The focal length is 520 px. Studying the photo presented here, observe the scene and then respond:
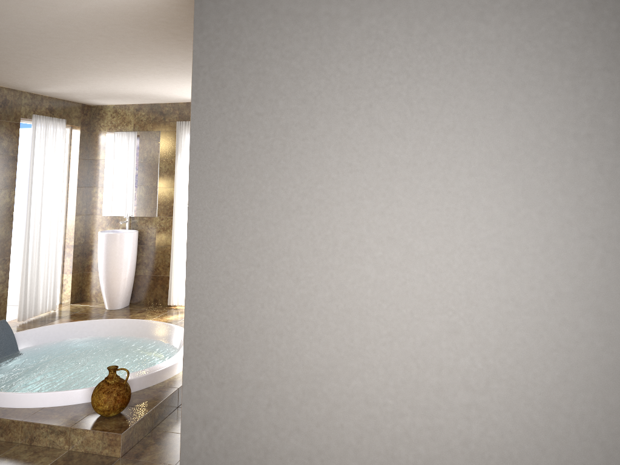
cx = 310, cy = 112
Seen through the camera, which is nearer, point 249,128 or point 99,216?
point 249,128

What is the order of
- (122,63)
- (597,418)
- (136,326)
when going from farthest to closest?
(136,326) > (122,63) > (597,418)

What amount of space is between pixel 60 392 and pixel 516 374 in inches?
111

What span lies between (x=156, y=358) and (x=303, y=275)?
110 inches

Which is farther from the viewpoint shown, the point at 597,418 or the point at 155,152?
the point at 155,152

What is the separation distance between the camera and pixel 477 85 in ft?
6.94

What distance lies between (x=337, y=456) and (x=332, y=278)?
682mm

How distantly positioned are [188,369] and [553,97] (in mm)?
1889

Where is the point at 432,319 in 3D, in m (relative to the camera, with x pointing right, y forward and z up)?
(0.48, 2.05, -0.81)

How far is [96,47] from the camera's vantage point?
3842 mm

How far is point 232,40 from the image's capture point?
239cm

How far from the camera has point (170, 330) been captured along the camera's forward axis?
478 centimetres

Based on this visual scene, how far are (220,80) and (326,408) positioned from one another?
144 centimetres

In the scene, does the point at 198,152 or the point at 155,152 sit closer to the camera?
the point at 198,152

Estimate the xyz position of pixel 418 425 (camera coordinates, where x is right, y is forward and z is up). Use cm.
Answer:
(42, 201, -120)

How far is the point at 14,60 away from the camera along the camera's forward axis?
429 centimetres

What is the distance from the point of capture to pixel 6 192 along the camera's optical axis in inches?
218

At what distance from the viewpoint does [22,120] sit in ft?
19.5

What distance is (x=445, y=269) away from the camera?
2059 millimetres

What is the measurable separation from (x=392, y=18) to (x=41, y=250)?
17.7ft

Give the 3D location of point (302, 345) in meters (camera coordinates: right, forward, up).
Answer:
(-0.03, 2.15, -0.96)

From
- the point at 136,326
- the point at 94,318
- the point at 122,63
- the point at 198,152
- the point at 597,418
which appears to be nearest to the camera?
the point at 597,418

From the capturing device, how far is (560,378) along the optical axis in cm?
192
